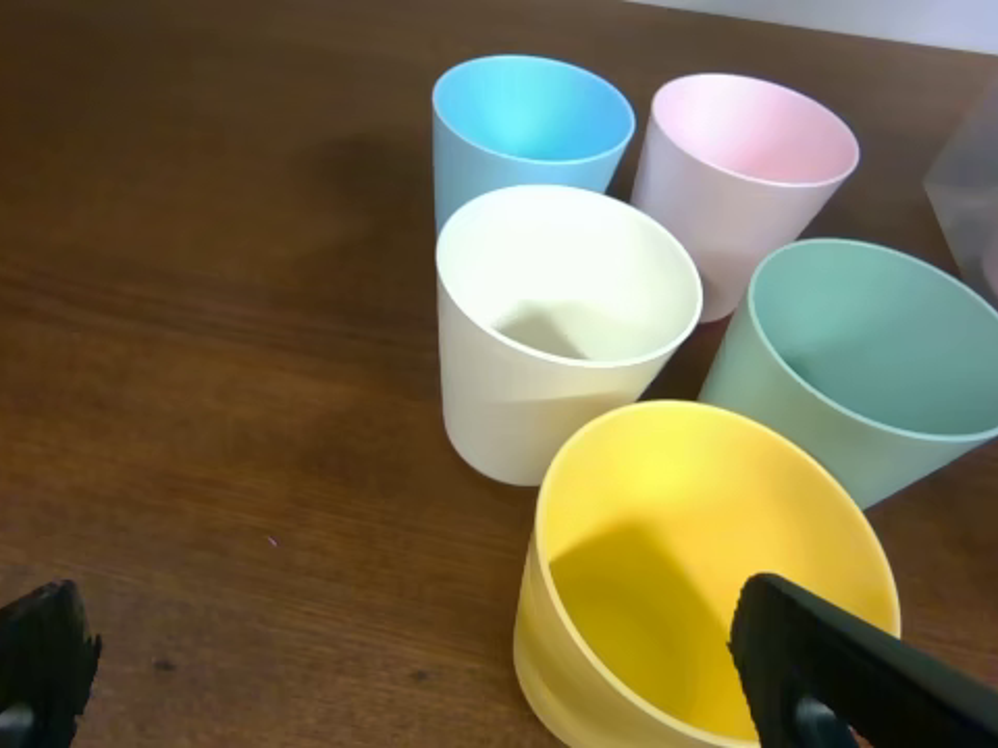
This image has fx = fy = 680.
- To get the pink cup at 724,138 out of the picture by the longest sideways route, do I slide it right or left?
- Left.
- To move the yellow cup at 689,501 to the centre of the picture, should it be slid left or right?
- Left.
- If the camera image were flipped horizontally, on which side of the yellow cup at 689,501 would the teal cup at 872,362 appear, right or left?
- Left.
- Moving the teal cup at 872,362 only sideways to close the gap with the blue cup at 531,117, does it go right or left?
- Left.
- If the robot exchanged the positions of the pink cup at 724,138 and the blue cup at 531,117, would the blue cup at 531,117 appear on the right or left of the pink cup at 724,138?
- Right.
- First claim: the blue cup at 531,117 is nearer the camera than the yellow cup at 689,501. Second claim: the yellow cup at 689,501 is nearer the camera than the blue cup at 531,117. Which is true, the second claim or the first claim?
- The second claim.
